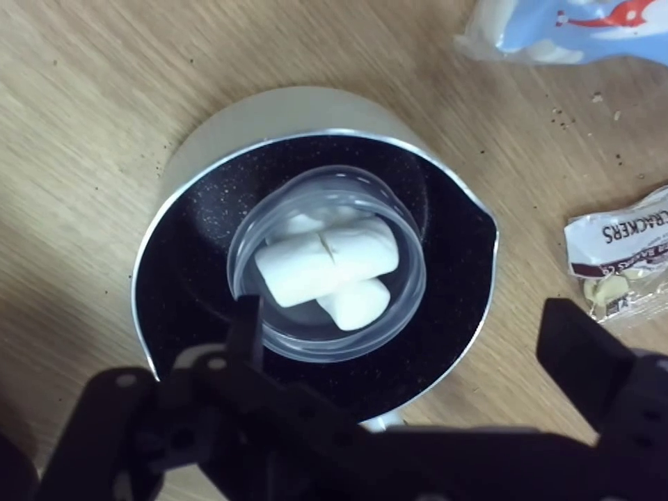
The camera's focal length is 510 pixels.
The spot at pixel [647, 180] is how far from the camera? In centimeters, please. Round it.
approx. 32 centimeters
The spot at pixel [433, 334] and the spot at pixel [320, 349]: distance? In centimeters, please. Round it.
approx. 6 centimeters
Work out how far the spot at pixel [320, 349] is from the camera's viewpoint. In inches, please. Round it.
approx. 11 inches
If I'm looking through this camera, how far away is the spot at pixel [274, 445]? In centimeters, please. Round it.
approx. 9 centimeters
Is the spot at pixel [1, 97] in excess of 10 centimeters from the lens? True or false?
true
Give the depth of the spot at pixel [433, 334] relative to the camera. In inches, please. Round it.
approx. 11 inches
